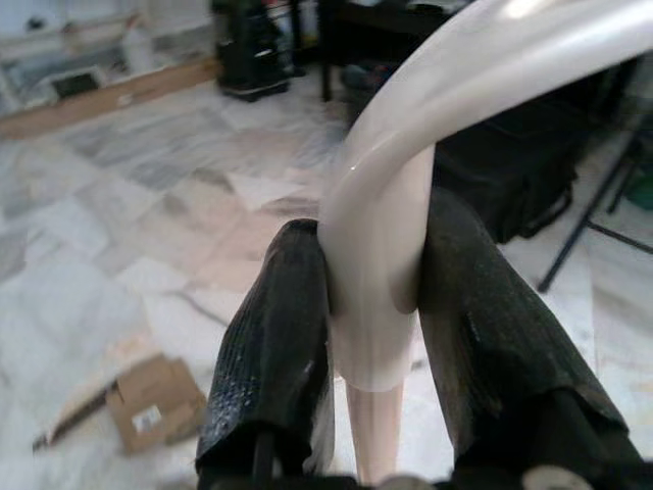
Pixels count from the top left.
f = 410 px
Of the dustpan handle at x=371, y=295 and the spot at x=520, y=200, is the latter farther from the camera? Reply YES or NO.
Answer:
YES
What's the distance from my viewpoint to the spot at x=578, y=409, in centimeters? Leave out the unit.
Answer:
8.2
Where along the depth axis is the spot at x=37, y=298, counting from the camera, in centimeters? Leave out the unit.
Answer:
101.4
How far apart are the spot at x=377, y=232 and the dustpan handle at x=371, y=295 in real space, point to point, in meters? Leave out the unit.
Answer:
0.016
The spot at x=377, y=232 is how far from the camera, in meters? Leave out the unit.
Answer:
0.071
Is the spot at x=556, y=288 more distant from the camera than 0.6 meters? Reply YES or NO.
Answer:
YES
